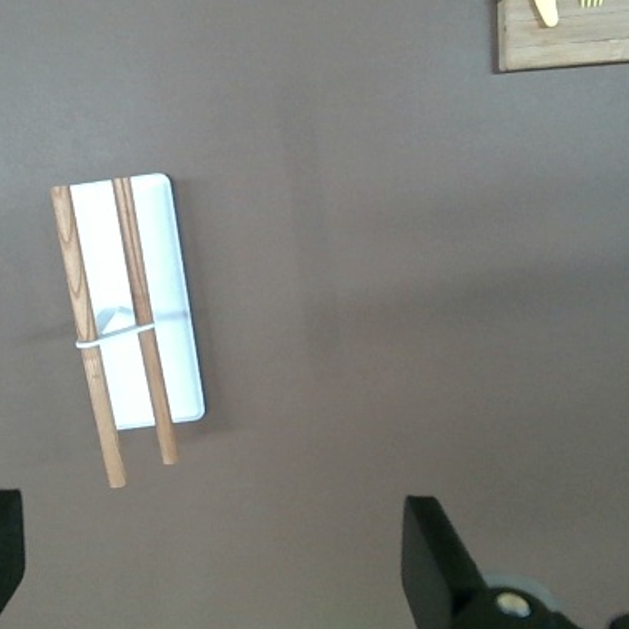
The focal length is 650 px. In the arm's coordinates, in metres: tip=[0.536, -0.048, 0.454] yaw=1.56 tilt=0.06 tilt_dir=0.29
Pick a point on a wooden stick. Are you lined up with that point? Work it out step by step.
Wooden stick: at (62, 197)
Where the gripper would land: (235, 284)
Error right in the picture ≈ -0.124 m
Error up in the picture ≈ 0.085 m
Picture right, in the arm's axes = (cos(yaw), sin(yaw)) = (cos(1.56), sin(1.56)) = (0.011, 1.000)
Picture up, in the arm's axes = (-sin(yaw), cos(yaw)) = (-1.000, 0.011)
Move = error right * picture right + error up * picture up = -0.124 * (0.011, 1.000) + 0.085 * (-1.000, 0.011) = (-0.086, -0.123) m
Goal = tip + move = (0.536, -0.048) + (-0.086, -0.123) = (0.450, -0.171) m
Length of the move = sqrt((-0.086)^2 + (-0.123)^2) = 0.150 m
Lined up (within 0.02 m)? 0.150 >= 0.02, so no
